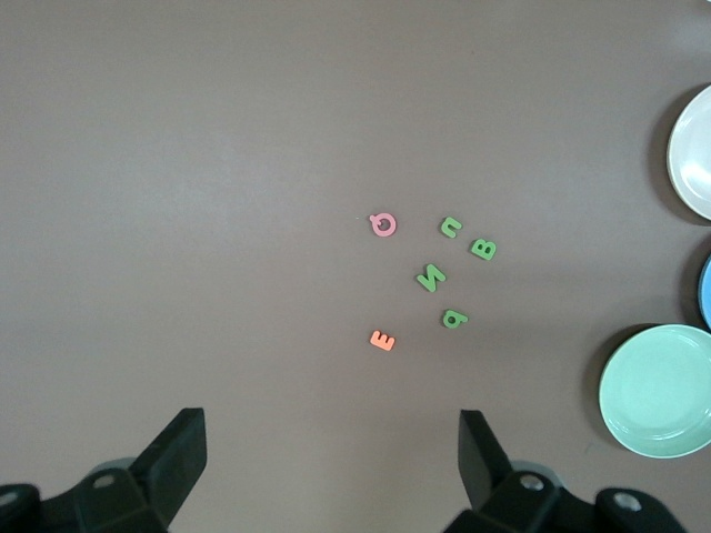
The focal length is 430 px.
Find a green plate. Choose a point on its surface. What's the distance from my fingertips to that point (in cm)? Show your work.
Where the fingertips would meet: at (332, 433), depth: about 16.4 cm
Green plate: at (656, 383), depth: about 63.3 cm
Forward = object depth - fingertip depth = 63.3 - 16.4 = 46.9 cm
Right of the fingertips: about 45.1 cm
Down from the fingertips: about 10.5 cm
Distance = sqrt(forward^2 + right^2 + down^2) = sqrt(46.9^2 + 45.1^2 + 10.5^2) = 65.9 cm
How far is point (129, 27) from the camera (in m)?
0.58
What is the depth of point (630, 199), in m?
0.61
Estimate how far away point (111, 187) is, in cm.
60.7
